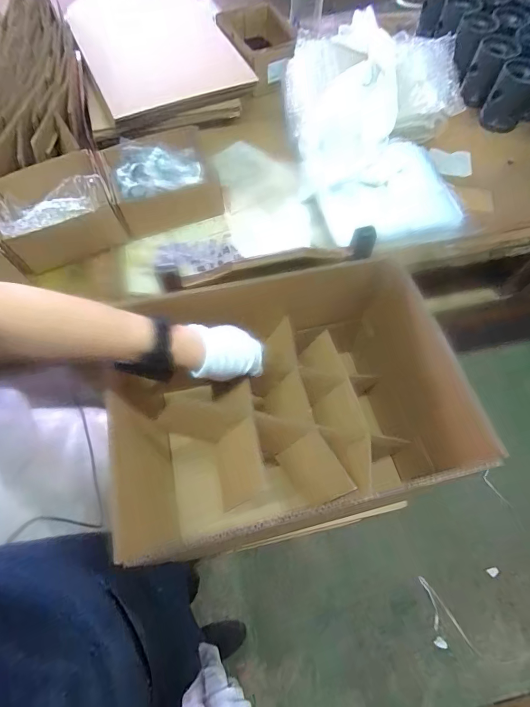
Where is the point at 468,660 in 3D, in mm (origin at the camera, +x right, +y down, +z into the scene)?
(689, 1039, 1185)

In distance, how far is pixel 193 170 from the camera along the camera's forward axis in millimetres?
766

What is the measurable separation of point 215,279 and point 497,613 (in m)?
1.532

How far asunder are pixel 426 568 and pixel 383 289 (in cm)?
116.3

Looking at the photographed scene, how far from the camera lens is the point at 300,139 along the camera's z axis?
0.833 metres

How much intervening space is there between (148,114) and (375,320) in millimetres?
682

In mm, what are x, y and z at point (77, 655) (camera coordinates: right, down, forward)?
(-152, 245, 294)

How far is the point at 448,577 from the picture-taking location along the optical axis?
1292mm

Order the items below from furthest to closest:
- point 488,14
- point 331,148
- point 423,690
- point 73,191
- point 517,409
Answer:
point 517,409 → point 423,690 → point 488,14 → point 331,148 → point 73,191

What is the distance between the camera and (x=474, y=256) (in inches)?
29.53

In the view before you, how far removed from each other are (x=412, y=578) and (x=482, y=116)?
57.49 inches

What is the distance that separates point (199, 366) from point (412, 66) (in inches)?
33.32

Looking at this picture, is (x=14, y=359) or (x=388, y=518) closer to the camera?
(x=14, y=359)

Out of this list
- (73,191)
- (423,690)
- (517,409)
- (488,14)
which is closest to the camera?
(73,191)

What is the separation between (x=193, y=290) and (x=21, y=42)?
77.8 centimetres

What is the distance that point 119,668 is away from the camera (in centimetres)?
36.1

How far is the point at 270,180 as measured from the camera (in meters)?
0.817

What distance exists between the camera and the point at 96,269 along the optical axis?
0.709m

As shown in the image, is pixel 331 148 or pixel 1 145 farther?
pixel 331 148

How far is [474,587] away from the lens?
1.273m

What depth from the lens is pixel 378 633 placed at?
121.2cm

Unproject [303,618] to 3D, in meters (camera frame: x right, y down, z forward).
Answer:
(0.140, 0.952, 1.276)

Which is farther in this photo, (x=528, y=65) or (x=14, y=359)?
(x=528, y=65)
